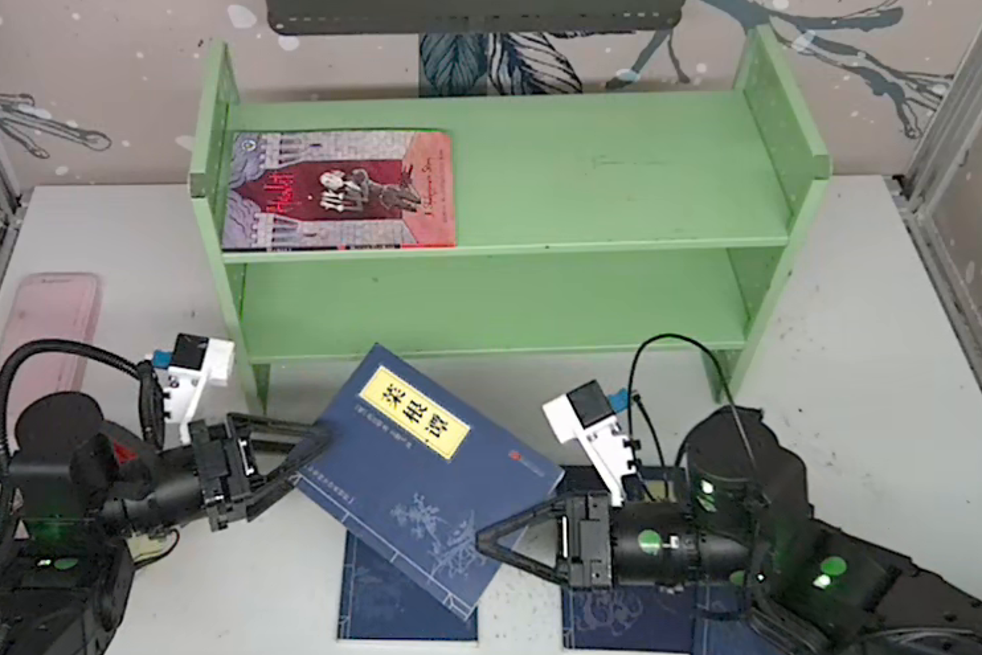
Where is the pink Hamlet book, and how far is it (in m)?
(282, 192), 0.838 m
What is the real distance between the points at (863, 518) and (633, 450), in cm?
39.5
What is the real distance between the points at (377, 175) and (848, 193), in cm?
69.3
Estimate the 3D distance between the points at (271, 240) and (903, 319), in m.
0.74
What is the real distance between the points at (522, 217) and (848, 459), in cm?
46.1
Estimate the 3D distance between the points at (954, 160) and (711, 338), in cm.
50.8
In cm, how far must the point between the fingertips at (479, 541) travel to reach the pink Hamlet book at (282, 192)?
33.9
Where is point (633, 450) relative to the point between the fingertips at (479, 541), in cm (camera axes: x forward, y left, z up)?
-1.2, -11.1, 7.0
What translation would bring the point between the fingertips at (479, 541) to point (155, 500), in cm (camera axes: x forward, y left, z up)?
-2.0, 23.4, 3.5
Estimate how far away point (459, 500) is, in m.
0.73
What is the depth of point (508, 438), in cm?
72.8
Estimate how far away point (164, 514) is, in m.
0.69
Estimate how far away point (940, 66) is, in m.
1.14
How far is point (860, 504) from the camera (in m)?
0.95
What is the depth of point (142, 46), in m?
1.12
